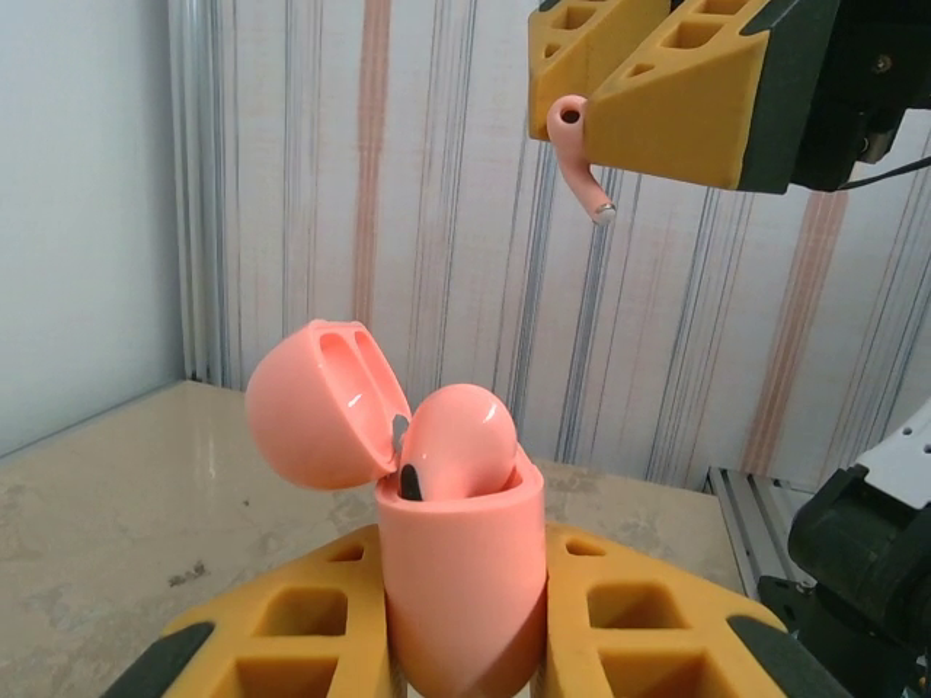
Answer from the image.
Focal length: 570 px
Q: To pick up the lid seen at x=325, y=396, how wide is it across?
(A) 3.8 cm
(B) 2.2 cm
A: (B)
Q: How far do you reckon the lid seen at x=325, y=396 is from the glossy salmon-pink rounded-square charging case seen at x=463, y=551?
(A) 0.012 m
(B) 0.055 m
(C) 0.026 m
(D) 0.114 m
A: (C)
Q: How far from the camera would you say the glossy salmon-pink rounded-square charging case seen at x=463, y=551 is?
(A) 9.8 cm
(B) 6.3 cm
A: (B)
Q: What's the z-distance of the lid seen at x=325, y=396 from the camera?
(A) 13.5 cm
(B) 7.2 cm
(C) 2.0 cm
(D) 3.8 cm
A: (B)
